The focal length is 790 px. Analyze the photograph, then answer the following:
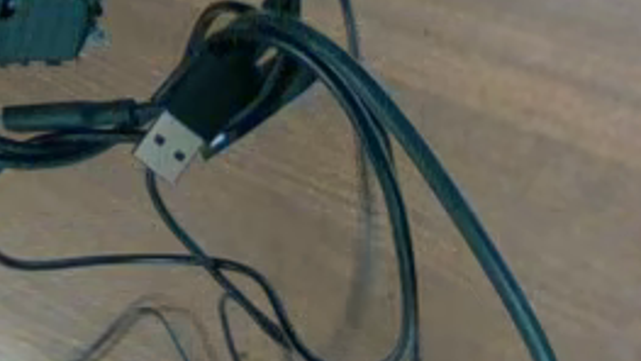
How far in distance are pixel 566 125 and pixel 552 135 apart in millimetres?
10

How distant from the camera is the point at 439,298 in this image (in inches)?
19.37

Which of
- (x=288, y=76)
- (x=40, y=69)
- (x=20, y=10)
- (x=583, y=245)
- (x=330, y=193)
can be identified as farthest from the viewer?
(x=40, y=69)

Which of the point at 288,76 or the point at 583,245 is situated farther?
the point at 583,245

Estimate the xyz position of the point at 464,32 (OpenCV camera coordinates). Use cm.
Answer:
(9.0, -9.6, 54.9)

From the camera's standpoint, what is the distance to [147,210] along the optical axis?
538 millimetres

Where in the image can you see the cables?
(230,74)

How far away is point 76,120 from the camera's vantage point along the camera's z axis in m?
0.192

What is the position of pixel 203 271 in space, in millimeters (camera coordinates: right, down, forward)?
(-78, 60, 518)

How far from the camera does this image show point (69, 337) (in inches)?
20.23

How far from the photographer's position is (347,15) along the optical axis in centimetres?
56.7

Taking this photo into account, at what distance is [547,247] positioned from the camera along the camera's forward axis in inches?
19.48

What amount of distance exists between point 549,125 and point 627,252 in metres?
0.086

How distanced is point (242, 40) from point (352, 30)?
391 millimetres

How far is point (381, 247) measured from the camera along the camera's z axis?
0.507 meters

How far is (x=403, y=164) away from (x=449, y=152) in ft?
0.094

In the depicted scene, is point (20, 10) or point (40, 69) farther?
point (40, 69)

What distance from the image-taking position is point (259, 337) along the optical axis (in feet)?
1.632
